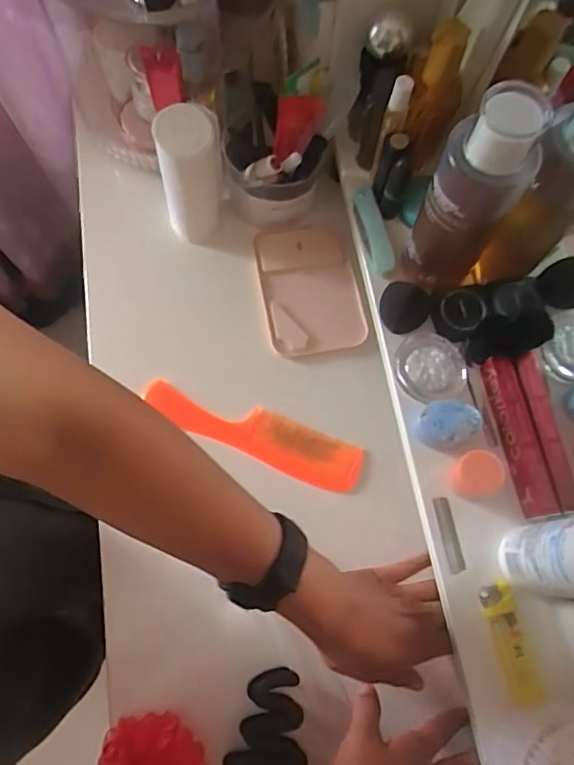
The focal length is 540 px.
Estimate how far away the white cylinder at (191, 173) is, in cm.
52.7
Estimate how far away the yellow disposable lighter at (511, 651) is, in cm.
40.3
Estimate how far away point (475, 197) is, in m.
0.394
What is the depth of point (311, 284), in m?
0.565
